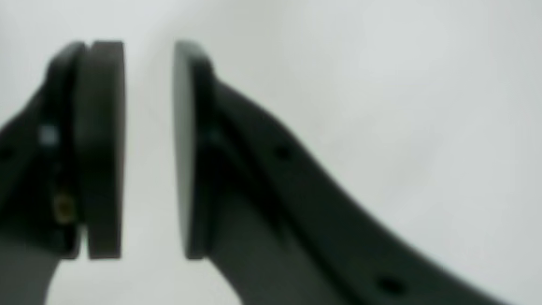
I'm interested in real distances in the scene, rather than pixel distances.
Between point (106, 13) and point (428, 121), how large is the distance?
19.2 centimetres

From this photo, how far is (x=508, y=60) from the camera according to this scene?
1.131ft

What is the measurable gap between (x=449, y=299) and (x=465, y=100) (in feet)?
0.941

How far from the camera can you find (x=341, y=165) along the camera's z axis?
0.298 meters

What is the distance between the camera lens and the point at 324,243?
6.8 centimetres

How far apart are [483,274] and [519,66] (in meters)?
0.125

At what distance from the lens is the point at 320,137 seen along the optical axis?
0.967 feet

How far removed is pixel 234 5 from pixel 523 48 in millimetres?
182

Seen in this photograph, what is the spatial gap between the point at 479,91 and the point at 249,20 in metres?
0.145

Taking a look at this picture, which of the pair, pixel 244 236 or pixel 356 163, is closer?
pixel 244 236

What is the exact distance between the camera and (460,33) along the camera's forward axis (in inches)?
13.17

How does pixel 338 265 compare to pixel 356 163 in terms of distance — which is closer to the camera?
pixel 338 265

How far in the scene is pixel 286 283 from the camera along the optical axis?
0.246ft

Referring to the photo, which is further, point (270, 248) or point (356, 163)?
point (356, 163)

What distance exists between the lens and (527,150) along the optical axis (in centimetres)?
34.4

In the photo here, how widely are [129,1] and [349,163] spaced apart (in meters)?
0.148

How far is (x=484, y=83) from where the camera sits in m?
0.337

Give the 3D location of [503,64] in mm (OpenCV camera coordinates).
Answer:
(133, -54, 343)

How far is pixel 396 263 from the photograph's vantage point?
0.068 meters

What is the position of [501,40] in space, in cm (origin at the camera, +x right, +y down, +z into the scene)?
(13.4, -6.9, 34.4)

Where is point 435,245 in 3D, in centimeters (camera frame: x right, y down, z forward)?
(8.5, 4.9, 31.4)
